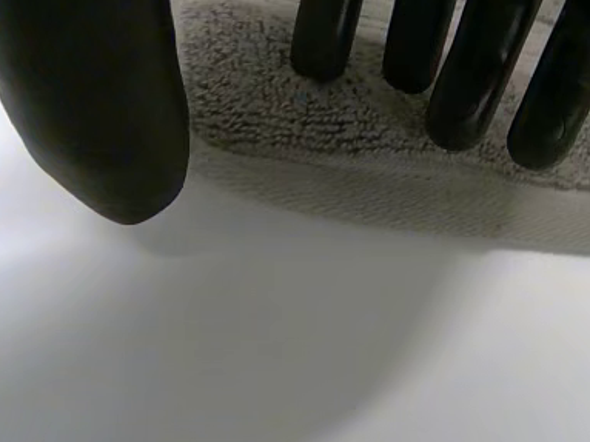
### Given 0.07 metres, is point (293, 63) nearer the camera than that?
no

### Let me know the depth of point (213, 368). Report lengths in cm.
11.5 centimetres

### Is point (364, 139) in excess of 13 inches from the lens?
no

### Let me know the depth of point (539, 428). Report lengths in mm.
127 millimetres

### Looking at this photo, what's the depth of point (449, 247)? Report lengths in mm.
141 millimetres

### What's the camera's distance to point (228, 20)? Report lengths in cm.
15.8 centimetres

